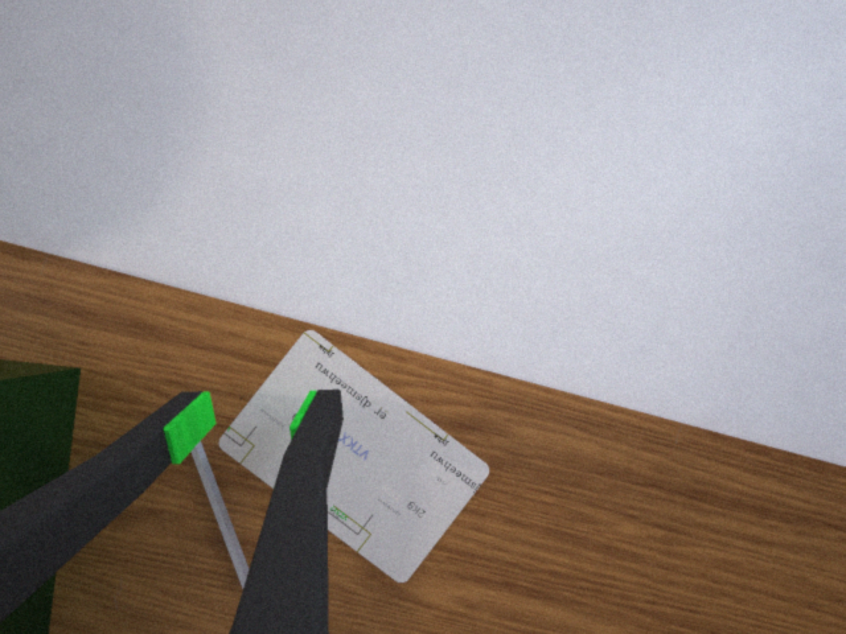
the spot at pixel (29,227) along-axis offset from the fingertips (inches): 1.5
end effector tip to the spot at pixel (319,71) distance (inches): 4.8
fingertip proximity the card or the spot at pixel (766,560): card
the driver bit up/down offset (gripper frame) (inches): 1.8 down
the driver bit L/R of the fingertips: left
